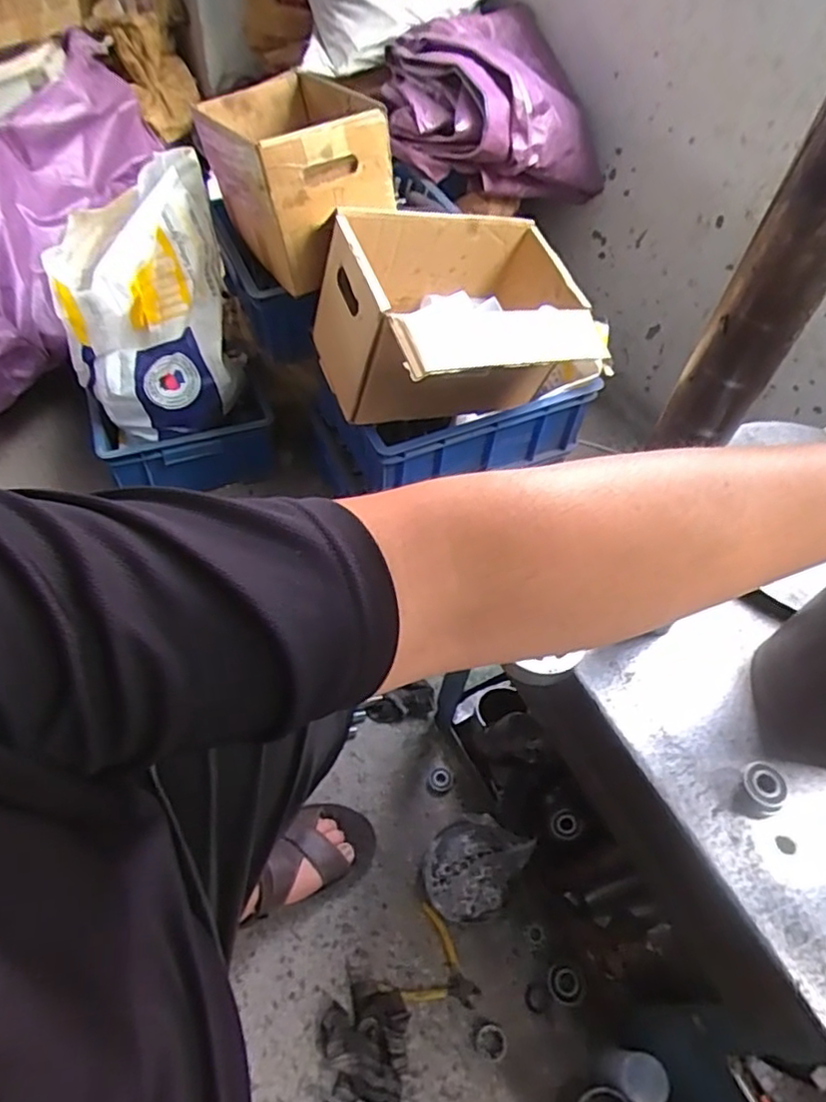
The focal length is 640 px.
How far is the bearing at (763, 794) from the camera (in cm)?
50.4
